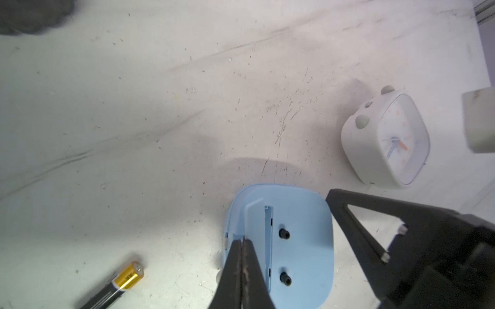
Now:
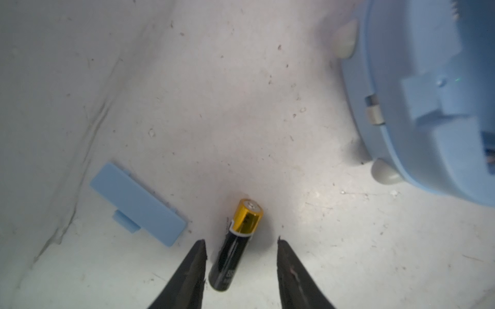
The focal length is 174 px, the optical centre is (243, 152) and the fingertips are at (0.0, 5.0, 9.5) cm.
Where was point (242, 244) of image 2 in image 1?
[114, 296]
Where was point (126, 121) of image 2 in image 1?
[91, 170]
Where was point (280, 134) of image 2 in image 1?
[182, 228]
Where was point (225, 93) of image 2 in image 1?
[164, 189]
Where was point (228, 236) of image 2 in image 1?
[106, 286]
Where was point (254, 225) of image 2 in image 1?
[132, 285]
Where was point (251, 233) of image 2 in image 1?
[126, 290]
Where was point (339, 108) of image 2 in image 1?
[218, 229]
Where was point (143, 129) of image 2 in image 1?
[99, 181]
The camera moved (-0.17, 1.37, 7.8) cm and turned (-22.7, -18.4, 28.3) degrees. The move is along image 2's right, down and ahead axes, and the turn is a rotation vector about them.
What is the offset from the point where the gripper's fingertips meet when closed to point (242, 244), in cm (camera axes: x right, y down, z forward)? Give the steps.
Match in image 1: (114, 296)
Lens distortion: small, but non-square pixels can throw off triangulation
Depth by eye ≈ 9.2 cm
Right of the camera ≈ 0.0 cm
Down from the camera ≈ 4.6 cm
Offset = (right, down, depth) − fingertips = (0.0, 4.6, 9.2) − (0.0, 5.0, 9.5) = (0.0, -0.4, -0.3) cm
If I closed now, would that point be between the fingertips? yes
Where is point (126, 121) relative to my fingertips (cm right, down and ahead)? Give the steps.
Match in image 1: (91, 170)
Lens distortion: small
Without the rotation = (91, 170) rotated by (22.7, 18.4, -28.3) degrees = (177, 150)
Shift in x = 177 − 126 = 51 px
Pixels from centre = 177 − 243 = -66 px
Depth = (focal length × move right − pixels from centre × move ahead) / shift = (174 × (-0.17) − (-66) × 7.8) / 51 = (-29.58 − (-514.8)) / 51 = 485.22 / 51 = 9.5 cm
Right of the camera = (x − centre x) × depth / focal length = (126 − 243) × 9.5 / 174 = -6.4 cm
Down from the camera = (y − centre y) × depth / focal length = (121 − 152) × 9.5 / 174 = -1.7 cm
Offset = (right, down, depth) − fingertips = (-6.4, -1.7, 9.5) − (0.0, 5.0, 9.5) = (-6.4, -6.7, 0.0) cm
If I closed now, would that point be between the fingertips? no
